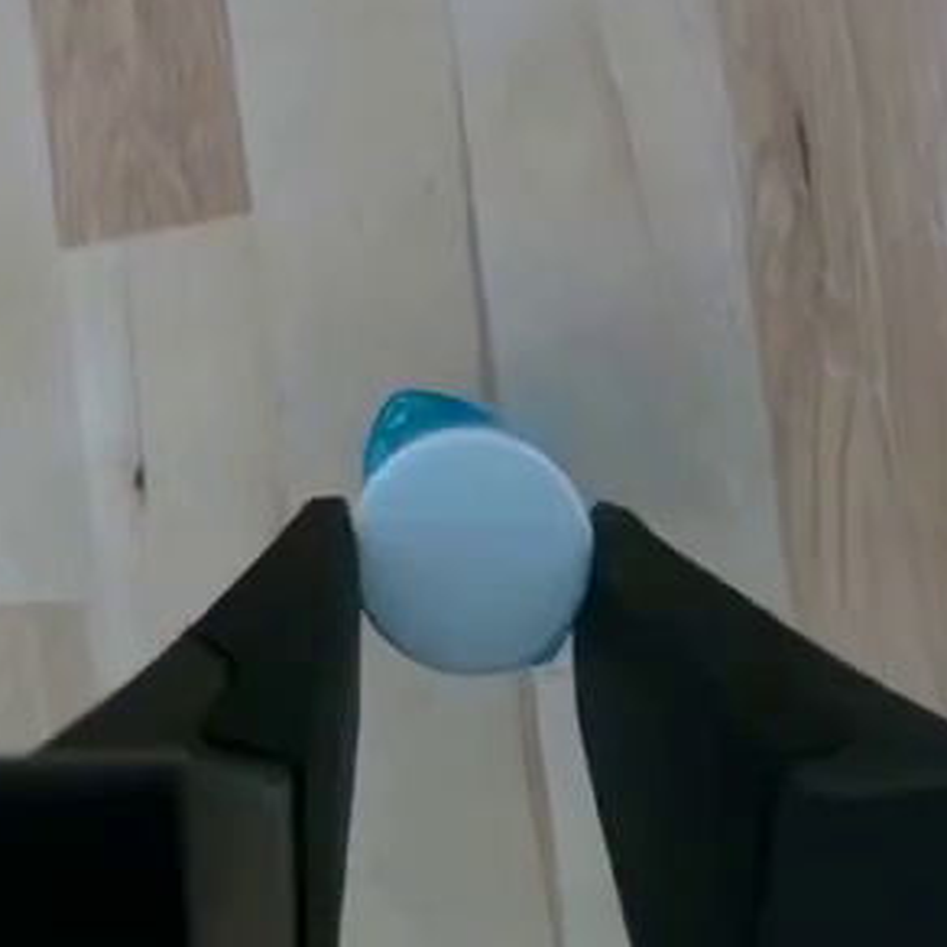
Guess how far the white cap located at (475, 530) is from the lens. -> Around 3.7 inches.
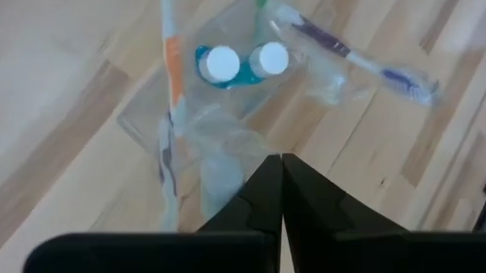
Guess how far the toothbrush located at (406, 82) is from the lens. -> Around 7.4 inches.
